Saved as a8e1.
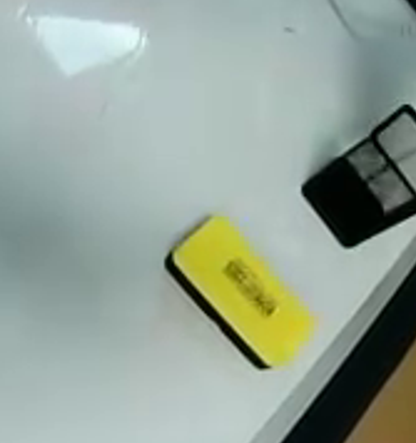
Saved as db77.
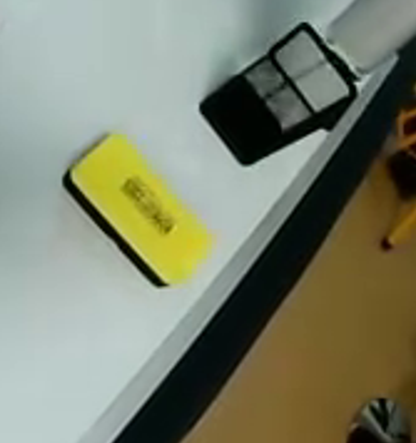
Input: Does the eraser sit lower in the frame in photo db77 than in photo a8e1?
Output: no
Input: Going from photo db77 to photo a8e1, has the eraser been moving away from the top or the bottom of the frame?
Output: the top
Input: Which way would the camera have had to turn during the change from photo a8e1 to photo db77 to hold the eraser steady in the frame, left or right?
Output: left
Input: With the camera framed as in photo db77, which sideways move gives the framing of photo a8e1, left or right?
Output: left
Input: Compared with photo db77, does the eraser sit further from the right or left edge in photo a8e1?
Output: left
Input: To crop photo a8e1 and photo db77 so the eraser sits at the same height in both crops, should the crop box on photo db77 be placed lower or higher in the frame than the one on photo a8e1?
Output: higher
